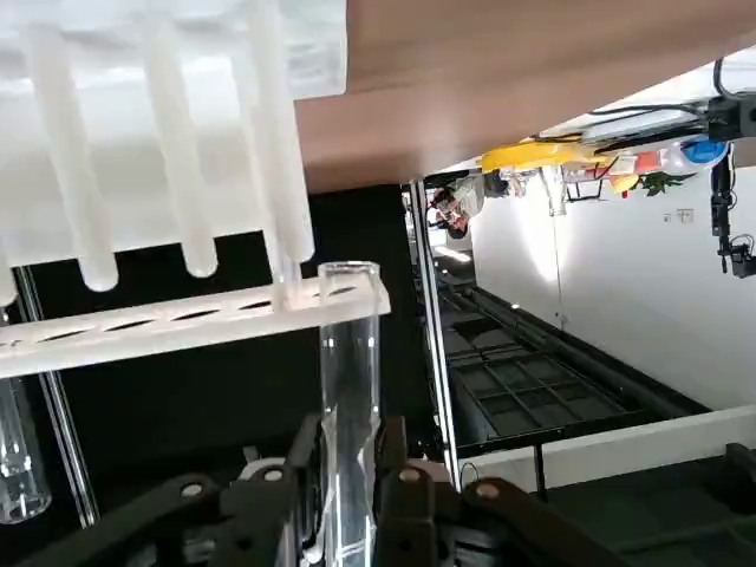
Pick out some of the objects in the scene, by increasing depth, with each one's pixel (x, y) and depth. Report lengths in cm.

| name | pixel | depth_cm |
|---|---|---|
| white plastic tube rack | [151, 328] | 16.2 |
| yellow plastic object | [527, 155] | 74.5 |

